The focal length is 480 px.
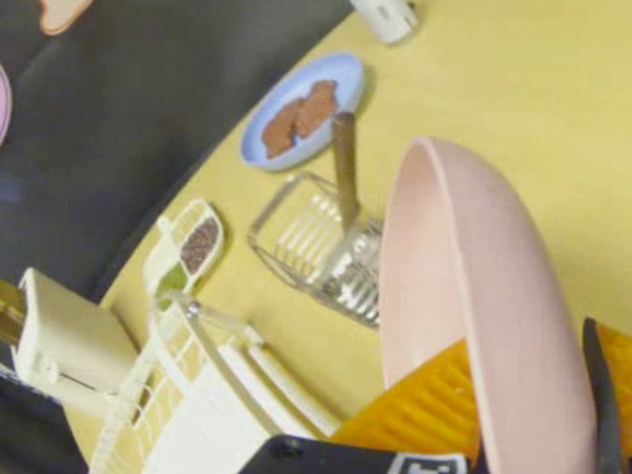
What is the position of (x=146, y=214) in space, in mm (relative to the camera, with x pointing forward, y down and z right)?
(953, -31, -358)

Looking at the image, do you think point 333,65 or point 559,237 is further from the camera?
point 333,65

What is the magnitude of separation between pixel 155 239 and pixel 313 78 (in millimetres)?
389

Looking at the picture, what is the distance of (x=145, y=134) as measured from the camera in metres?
0.880

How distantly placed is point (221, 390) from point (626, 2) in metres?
0.667

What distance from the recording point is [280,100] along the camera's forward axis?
0.728m

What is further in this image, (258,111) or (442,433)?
(258,111)

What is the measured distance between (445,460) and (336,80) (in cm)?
65.3

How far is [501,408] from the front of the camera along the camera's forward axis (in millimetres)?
84

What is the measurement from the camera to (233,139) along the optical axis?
0.781 m

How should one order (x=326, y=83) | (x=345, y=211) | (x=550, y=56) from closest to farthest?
(x=345, y=211) < (x=550, y=56) < (x=326, y=83)

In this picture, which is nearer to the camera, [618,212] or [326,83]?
[618,212]

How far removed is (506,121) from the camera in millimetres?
422

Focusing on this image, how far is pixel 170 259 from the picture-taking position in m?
0.674

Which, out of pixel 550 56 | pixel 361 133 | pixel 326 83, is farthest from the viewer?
pixel 326 83

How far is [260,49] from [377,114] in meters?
0.456

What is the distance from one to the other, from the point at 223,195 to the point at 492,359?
2.080ft

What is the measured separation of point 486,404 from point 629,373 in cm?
4.3

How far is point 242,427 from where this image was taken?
426 millimetres

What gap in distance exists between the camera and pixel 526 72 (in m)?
0.440

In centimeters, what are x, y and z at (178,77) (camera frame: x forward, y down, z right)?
(85.7, -31.1, -28.7)

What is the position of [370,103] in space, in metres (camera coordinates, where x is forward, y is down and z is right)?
(0.581, -0.188, 0.063)

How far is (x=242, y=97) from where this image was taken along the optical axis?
3.048ft
